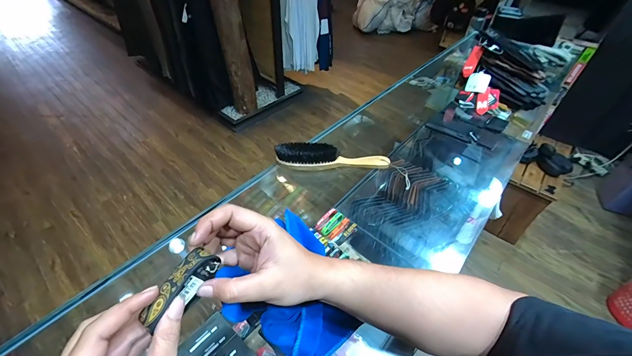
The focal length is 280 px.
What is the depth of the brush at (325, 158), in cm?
58.8
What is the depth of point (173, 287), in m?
0.261
